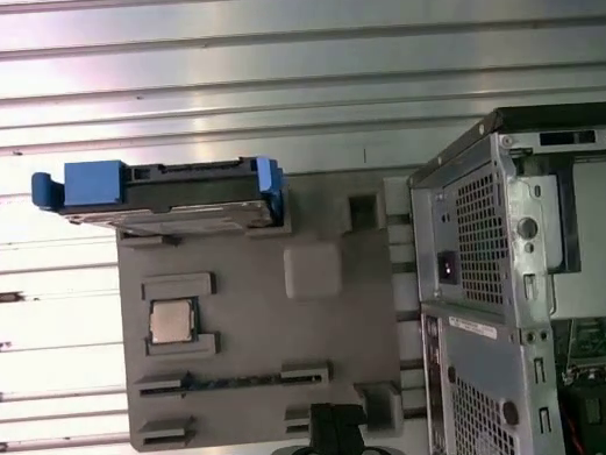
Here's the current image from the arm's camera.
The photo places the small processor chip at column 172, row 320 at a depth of 35.4 centimeters.
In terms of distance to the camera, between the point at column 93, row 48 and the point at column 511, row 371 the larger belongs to the point at column 93, row 48.
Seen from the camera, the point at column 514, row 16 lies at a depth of 39.7 centimeters.
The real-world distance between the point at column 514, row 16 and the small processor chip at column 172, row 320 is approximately 38.0 centimeters.
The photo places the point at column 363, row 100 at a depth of 38.9 centimeters.
